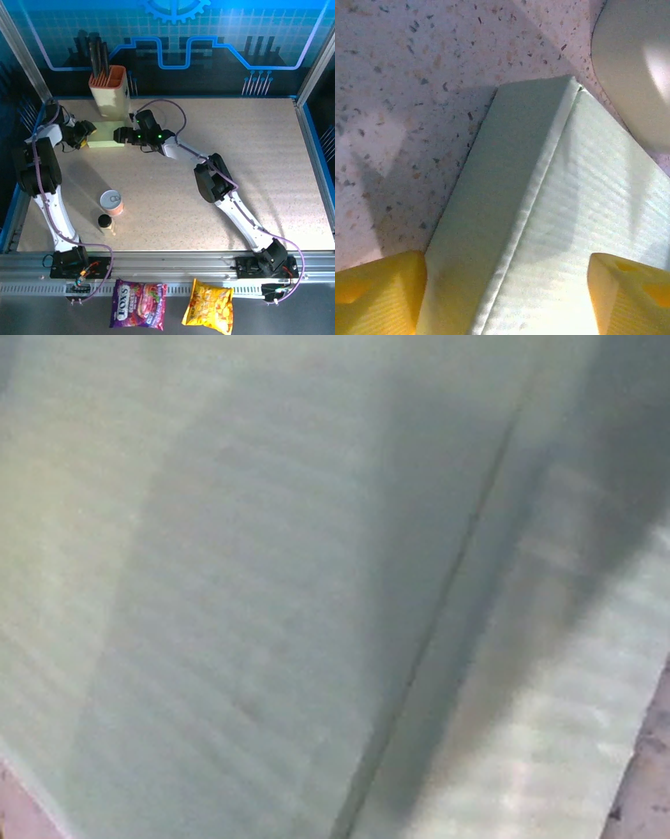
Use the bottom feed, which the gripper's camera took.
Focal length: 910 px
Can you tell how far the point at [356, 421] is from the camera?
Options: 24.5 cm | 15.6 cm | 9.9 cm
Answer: 9.9 cm
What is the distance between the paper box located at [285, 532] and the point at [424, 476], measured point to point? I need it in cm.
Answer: 2.0 cm
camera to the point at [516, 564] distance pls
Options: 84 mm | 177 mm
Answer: 84 mm
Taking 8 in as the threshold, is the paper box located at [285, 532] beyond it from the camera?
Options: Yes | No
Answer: No
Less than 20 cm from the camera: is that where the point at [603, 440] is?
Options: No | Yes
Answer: Yes
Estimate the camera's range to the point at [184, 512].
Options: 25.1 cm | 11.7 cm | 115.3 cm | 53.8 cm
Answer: 11.7 cm
